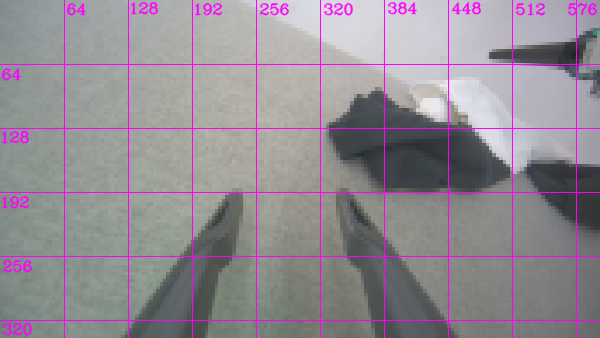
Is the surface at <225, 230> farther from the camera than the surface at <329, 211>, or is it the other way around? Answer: The surface at <329, 211> lies farther out.
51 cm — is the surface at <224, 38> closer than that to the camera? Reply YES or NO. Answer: YES
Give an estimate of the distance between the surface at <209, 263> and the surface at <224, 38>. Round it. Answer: Estimated: 23 cm.
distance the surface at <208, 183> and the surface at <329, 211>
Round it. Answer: About 8 cm.
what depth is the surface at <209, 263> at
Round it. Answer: 7 cm from the camera.
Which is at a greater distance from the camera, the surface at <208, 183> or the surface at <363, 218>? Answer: The surface at <208, 183>, I'd say.
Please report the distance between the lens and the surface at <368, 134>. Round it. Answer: That's 17 cm.
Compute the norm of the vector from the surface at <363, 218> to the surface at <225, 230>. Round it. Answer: Roughly 5 cm.
